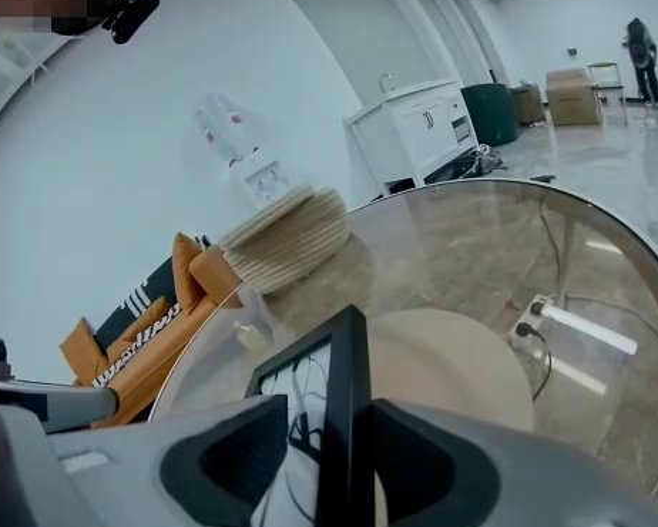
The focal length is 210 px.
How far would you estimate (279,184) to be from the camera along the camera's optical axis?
4.364 feet

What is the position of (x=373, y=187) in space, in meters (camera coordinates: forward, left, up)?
(1.914, -0.405, 0.697)

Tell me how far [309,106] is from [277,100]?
0.260m

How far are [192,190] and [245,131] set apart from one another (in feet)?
1.779

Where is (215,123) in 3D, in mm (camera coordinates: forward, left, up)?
(1141, 688, 884)

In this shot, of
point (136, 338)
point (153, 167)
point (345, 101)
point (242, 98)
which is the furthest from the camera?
point (345, 101)

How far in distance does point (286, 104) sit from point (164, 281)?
1.596m

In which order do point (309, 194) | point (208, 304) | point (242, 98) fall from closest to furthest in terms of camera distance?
point (309, 194), point (208, 304), point (242, 98)

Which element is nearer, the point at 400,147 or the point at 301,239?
the point at 301,239

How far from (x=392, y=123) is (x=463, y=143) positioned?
0.838 m

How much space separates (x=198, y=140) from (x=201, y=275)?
107.0 cm

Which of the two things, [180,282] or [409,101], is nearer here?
[180,282]

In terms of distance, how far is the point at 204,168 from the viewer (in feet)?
4.445

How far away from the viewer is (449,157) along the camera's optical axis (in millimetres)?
1613

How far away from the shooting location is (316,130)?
1609 mm

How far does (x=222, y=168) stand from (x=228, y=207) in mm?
279

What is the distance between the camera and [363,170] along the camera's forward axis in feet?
6.032

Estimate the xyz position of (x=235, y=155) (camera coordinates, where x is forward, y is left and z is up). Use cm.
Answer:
(126.0, 58.7, 69.7)

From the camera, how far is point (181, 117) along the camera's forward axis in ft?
3.953

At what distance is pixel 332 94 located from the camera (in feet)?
5.216

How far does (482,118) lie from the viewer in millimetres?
1800

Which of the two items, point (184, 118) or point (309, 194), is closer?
point (309, 194)

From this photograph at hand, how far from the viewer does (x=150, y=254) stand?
129.9 centimetres
